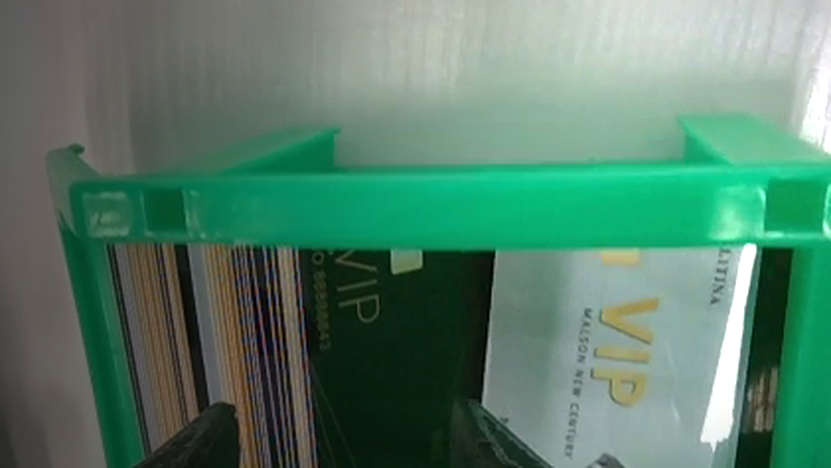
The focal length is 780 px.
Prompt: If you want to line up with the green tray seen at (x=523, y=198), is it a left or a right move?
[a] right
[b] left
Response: a

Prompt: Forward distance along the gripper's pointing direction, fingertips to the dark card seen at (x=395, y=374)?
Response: 0.9 inches

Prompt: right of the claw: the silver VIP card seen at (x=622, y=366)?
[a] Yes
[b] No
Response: a

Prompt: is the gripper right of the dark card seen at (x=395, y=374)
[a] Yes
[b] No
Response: b

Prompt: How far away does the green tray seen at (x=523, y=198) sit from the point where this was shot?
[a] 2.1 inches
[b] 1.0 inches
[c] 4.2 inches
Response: c

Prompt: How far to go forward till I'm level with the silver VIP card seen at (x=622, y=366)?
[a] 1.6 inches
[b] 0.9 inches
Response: b

